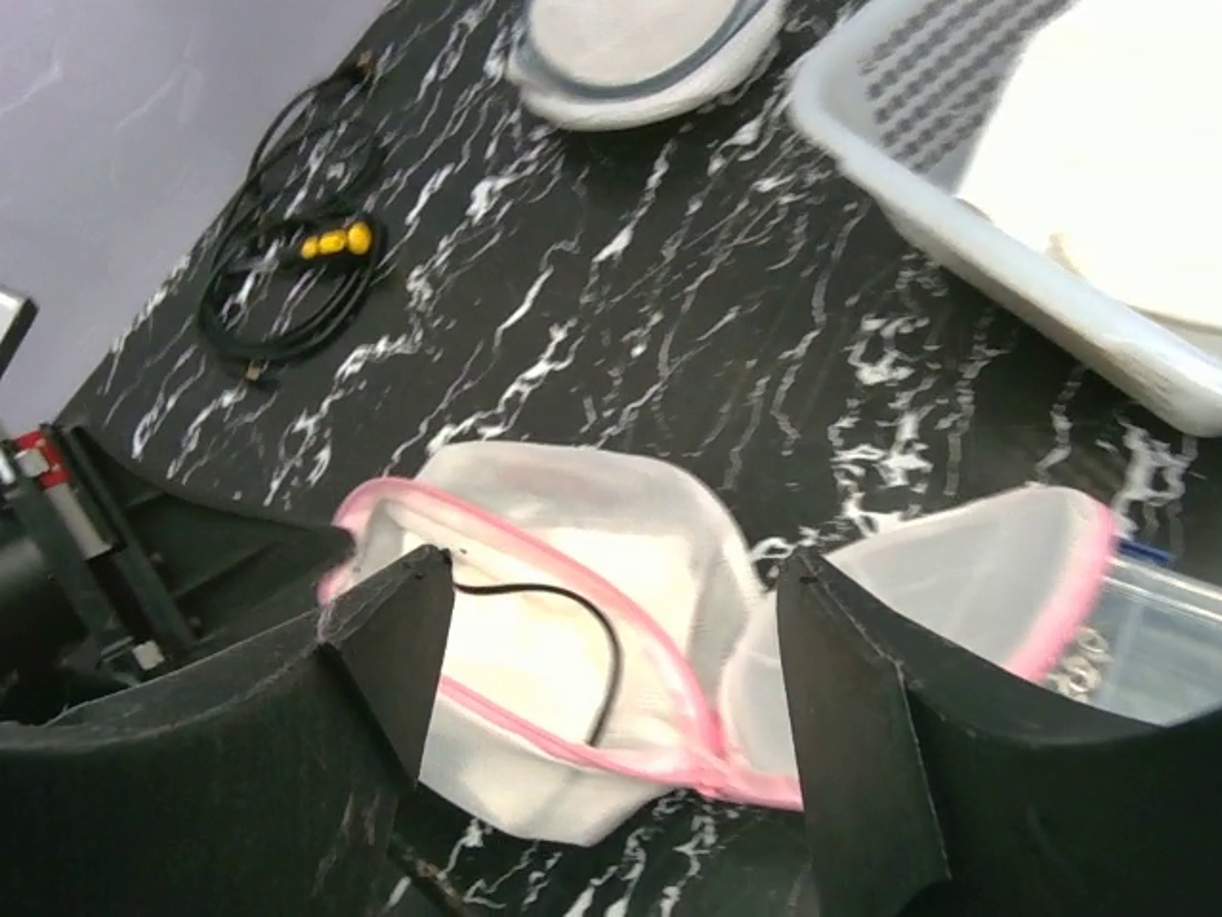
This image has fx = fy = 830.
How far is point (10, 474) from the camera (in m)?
0.29
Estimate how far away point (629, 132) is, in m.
0.56
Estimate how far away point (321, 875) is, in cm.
8.7
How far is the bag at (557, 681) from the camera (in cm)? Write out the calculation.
Actual size ≈ 17.2 cm
Endpoints: (519, 443), (584, 843)
Apparent size = sqrt((584 - 519)^2 + (843 - 443)^2) = 405 px
Distance = focal length * actual size / apparent size = 830 * 17.2 / 405 = 35.2 cm
